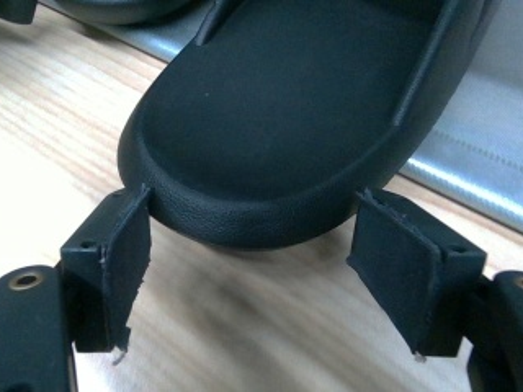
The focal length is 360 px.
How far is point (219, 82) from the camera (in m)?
0.14
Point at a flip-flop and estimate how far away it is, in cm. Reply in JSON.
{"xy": [288, 111], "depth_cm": 11.8}
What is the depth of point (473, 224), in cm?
13.6
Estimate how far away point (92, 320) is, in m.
0.07
